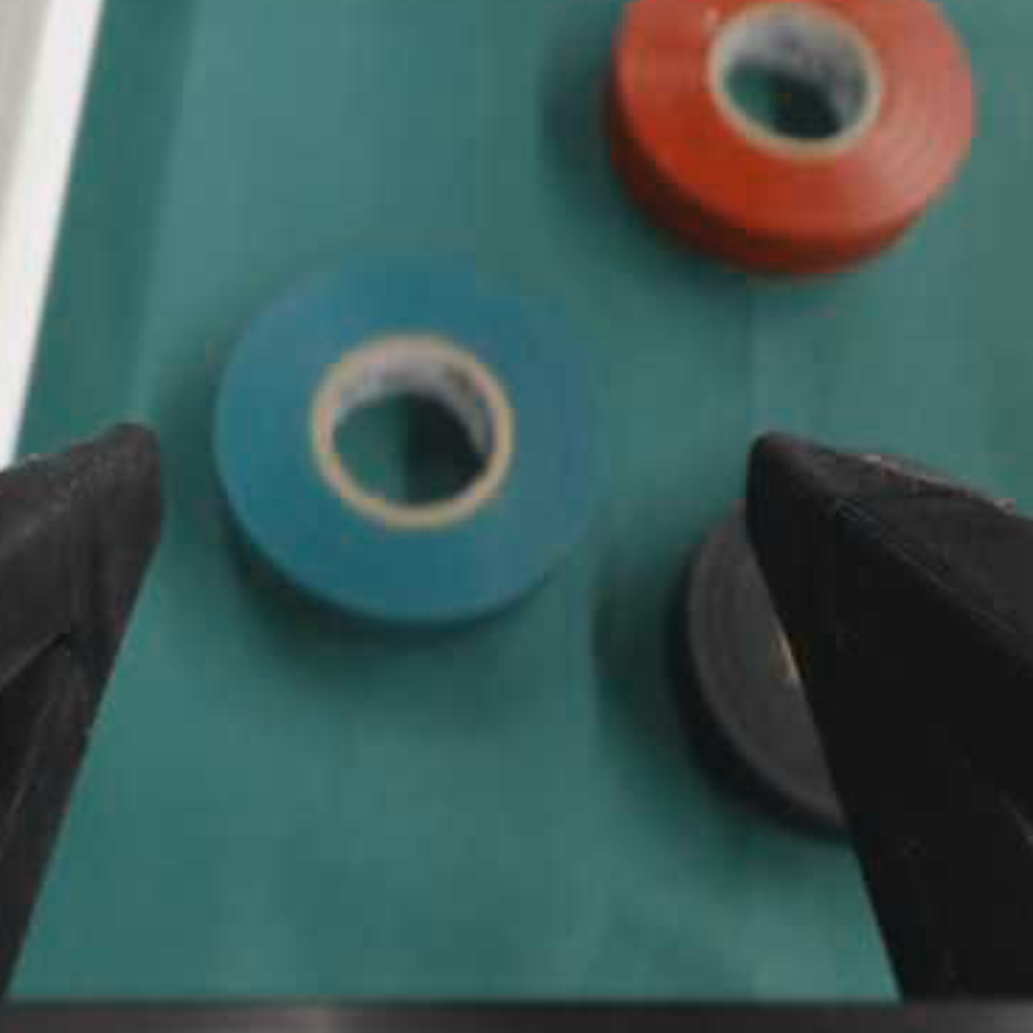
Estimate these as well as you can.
From the image, the width of the blue tape roll at [364, 330] is estimated at 7.1 centimetres.
